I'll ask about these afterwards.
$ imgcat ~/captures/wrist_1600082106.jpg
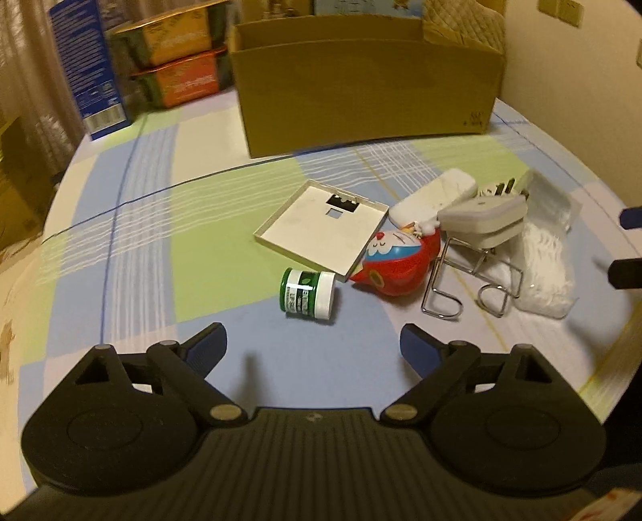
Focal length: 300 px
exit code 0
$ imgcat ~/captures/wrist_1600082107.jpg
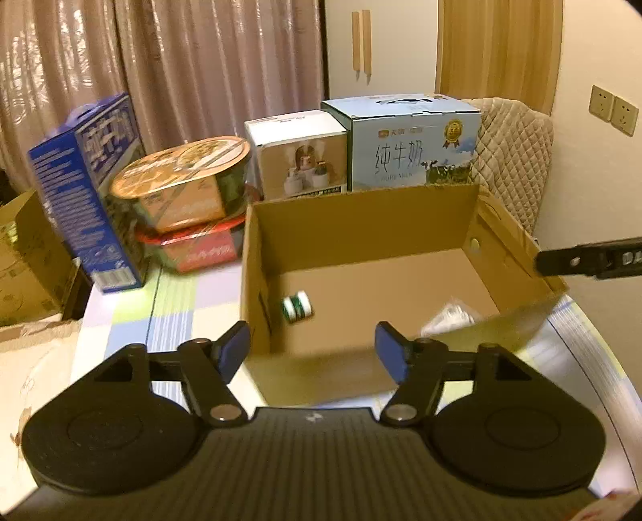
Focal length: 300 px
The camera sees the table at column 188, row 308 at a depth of 410 millimetres.
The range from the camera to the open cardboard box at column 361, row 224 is 407 millimetres.
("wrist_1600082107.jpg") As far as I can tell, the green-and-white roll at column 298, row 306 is 389 millimetres from the camera.
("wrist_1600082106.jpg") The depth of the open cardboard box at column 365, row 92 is 286 millimetres.
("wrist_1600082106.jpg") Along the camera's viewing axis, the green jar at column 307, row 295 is 185 millimetres out.
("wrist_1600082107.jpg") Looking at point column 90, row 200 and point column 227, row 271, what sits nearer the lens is point column 90, row 200.
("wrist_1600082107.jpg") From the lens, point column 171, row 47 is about 932 millimetres away.
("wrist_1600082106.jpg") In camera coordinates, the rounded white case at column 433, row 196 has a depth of 258 millimetres.
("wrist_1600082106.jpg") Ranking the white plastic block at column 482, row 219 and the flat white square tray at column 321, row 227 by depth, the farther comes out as the flat white square tray.
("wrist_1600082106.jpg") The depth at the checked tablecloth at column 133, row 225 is 273 millimetres.
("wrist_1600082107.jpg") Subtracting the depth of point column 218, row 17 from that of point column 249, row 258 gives -607 millimetres.
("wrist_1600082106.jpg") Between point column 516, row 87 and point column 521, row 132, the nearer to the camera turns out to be point column 521, row 132.
